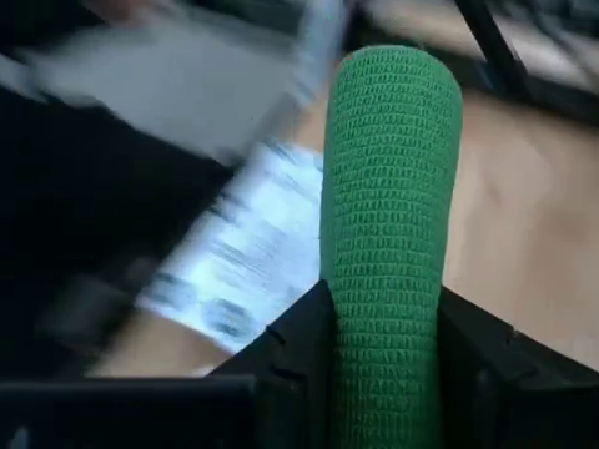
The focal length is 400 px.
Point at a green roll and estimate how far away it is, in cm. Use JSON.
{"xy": [396, 105], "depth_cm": 9.6}
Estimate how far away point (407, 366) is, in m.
0.082
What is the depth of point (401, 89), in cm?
9.7
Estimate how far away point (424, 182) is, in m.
0.094
